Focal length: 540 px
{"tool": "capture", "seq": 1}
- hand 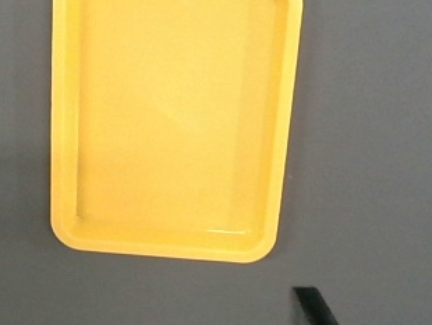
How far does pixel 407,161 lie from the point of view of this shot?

around 65.6 cm

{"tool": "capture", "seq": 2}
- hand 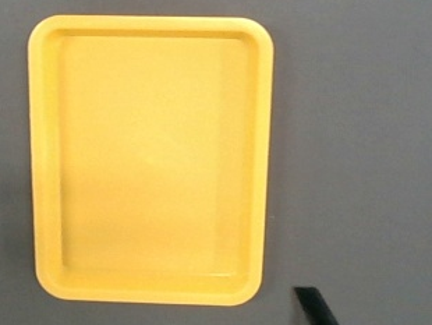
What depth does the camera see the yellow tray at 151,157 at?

around 63.2 cm

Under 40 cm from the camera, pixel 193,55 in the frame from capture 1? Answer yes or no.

no

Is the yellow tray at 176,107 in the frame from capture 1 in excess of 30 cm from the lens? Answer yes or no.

yes

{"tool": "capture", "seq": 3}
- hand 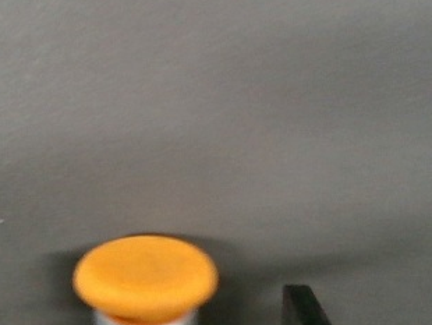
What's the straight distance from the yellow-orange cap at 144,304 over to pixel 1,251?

around 5.7 cm

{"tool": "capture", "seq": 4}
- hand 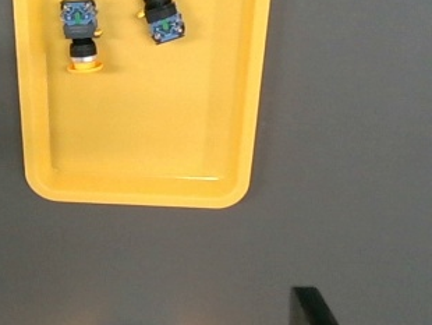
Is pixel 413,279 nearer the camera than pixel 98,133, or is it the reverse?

pixel 98,133

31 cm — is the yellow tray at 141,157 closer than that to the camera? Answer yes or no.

no

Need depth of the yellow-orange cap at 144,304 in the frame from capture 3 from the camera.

around 14.6 cm

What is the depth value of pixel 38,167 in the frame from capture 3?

around 16.5 cm

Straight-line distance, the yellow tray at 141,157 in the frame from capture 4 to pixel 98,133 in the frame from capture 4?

around 6.0 cm

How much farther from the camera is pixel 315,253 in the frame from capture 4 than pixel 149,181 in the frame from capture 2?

9.7 cm

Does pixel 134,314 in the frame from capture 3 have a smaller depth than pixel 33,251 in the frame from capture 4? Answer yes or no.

yes

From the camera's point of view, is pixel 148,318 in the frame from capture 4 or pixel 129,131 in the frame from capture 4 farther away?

pixel 148,318 in the frame from capture 4

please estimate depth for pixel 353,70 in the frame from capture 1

around 62.1 cm

